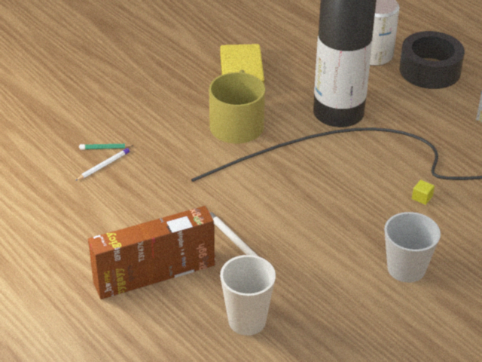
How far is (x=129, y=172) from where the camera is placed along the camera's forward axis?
173.1cm

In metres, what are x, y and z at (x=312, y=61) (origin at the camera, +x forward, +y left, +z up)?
(1.960, -0.130, 0.216)

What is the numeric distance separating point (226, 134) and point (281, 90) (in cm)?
17.1

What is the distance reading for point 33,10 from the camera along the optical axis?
2078 mm

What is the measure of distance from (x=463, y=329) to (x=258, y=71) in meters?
0.62

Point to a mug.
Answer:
(236, 117)

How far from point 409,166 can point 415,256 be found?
27.4 centimetres

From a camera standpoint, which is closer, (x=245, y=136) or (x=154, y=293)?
(x=154, y=293)

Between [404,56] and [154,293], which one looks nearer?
[154,293]

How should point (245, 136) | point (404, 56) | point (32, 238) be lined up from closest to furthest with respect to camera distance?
point (32, 238)
point (245, 136)
point (404, 56)

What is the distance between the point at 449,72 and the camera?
188.3 cm

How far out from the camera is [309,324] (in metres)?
1.50

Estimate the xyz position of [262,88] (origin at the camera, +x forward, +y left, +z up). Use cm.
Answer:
(177.9, -3.5, 15.2)

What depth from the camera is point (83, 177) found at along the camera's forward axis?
171.4cm

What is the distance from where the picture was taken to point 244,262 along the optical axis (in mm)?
1469

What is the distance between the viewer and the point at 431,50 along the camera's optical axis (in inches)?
77.08

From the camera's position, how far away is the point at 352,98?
1.78m

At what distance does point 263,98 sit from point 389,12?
0.30 meters
